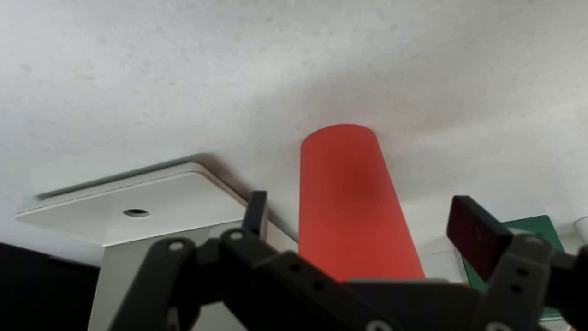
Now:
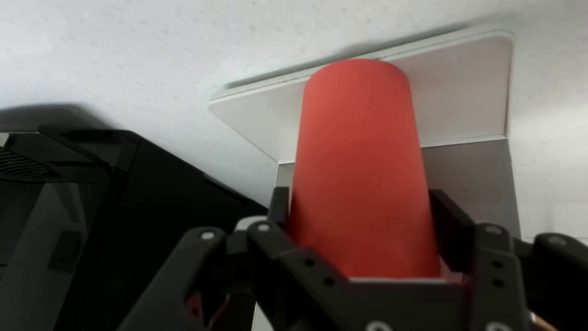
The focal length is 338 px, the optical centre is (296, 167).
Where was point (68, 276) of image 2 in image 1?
out of view
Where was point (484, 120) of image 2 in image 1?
[229, 209]
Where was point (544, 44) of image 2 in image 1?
[243, 166]
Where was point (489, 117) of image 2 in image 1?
[230, 208]
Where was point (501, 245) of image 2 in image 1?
on the gripper
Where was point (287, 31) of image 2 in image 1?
[67, 166]
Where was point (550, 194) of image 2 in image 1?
hidden
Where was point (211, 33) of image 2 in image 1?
[6, 168]
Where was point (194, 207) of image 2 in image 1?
[38, 290]
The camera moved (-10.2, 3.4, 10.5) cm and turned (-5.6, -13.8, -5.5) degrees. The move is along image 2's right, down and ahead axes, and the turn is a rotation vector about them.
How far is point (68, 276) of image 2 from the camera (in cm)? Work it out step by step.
Same point in image 1: out of view, so can't triangulate
Estimated depth ≈ 27.5 cm
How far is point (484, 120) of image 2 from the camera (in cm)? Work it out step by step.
Same point in image 1: (229, 209)
Lens distortion: small
Corrected for the turn = (229, 209) rotated by (5.6, 13.8, 5.5) degrees = (309, 173)
Disparity in x = 309 − 484 = -175 px
Pixels from centre = 309 − 296 = 13 px
Depth = (focal length × move right − pixels from centre × move ahead) ÷ disparity = (338 × (-10.2) − 13 × 10.5) ÷ (-175) = (-3447.6 − 136.5) ÷ (-175) = -3584.1 ÷ (-175) = 20.5 cm
